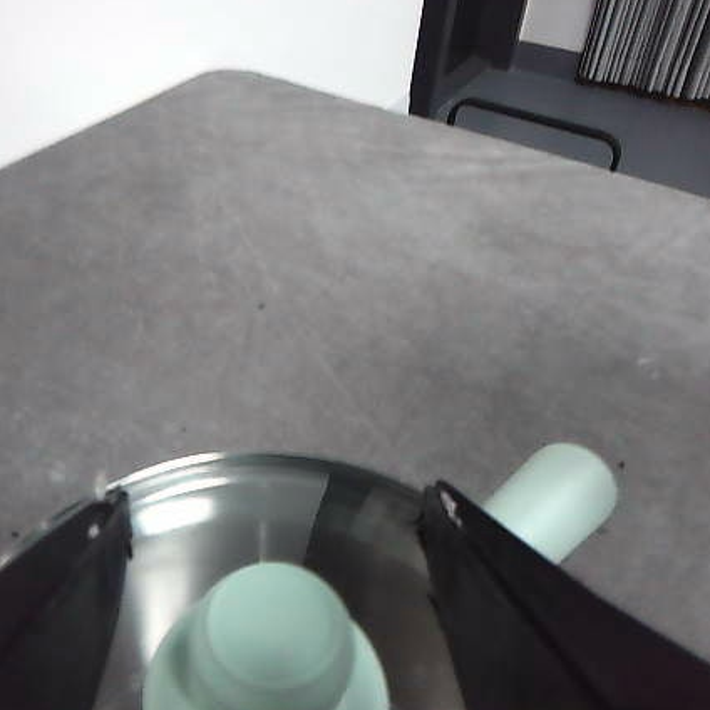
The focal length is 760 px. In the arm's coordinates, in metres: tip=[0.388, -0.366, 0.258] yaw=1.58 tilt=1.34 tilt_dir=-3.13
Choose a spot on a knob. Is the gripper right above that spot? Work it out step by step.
Knob: pixel (267, 653)
Going straight down, the gripper lands at: (286, 642)
Error right in the image ≈ -0.003 m
Error up in the image ≈ -0.003 m
Image right, in the arm's axes = (cos(yaw), sin(yaw)) = (cos(1.58), sin(1.58)) = (-0.009, 1.000)
Image up, in the arm's axes = (-sin(yaw), cos(yaw)) = (-1.000, -0.009)
Move = error right × image right + error up × image up = -0.003 × (-0.009, 1.000) + (-0.003) × (-1.000, -0.009) = (0.003, -0.003) m
New position = tip + move = (0.388, -0.366) + (0.003, -0.003) = (0.391, -0.369) m
Length of the move = √(0.003² + (-0.003)²) = 0.004 m
Lined up (within 0.02 m)? 0.004 < 0.02, so yes
